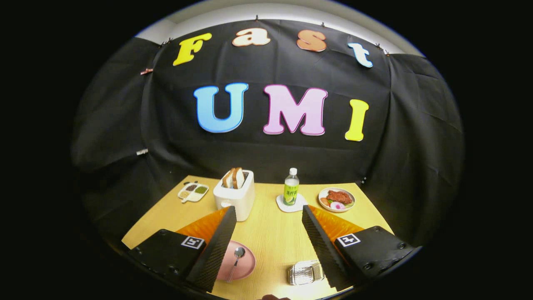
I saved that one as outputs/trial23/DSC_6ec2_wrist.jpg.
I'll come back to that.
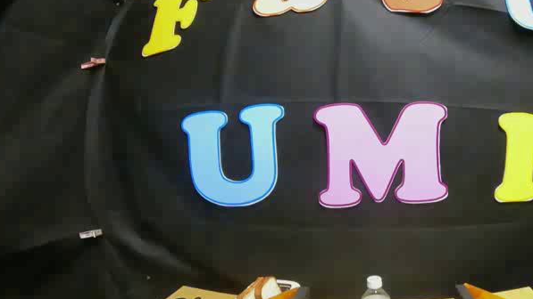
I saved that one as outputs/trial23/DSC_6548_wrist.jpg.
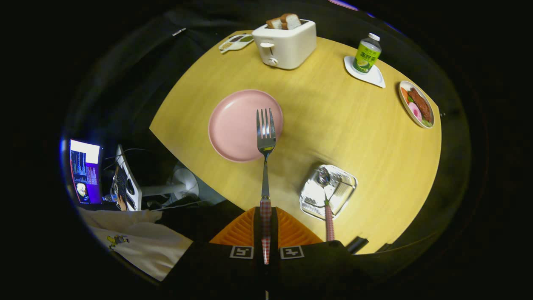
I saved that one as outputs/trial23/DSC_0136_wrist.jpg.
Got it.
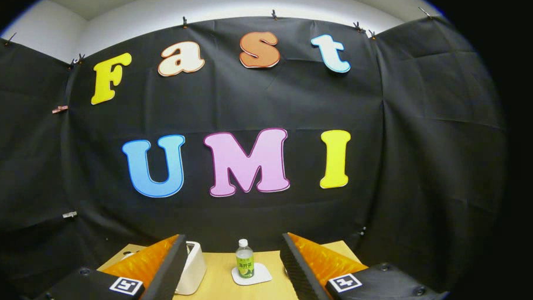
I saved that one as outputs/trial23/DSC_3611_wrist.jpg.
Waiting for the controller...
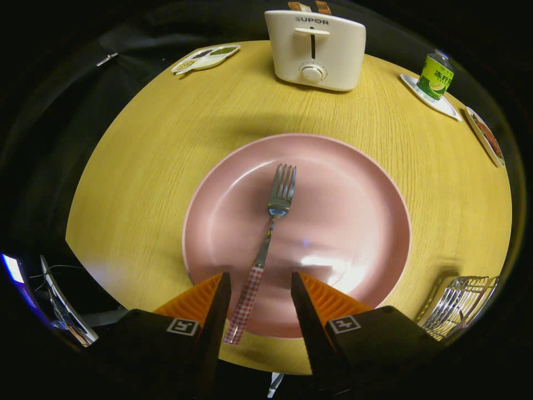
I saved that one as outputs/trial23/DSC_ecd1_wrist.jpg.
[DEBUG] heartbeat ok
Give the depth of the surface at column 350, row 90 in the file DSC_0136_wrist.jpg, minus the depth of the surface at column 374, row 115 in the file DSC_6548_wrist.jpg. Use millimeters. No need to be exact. -422 mm
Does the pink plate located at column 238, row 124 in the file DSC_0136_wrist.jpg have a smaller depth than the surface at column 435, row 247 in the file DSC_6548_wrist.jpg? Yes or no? yes
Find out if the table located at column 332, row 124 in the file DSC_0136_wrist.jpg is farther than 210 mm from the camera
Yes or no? yes
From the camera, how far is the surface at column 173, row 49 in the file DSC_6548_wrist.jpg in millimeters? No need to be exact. 957 mm
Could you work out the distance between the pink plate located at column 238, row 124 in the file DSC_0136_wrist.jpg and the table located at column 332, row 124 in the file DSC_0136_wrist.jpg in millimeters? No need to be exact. 241 mm
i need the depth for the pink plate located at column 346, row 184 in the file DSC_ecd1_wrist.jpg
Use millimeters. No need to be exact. 164 mm
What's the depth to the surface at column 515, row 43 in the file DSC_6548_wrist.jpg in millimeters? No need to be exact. 602 mm
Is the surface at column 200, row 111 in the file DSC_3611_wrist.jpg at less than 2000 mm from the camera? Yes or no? yes
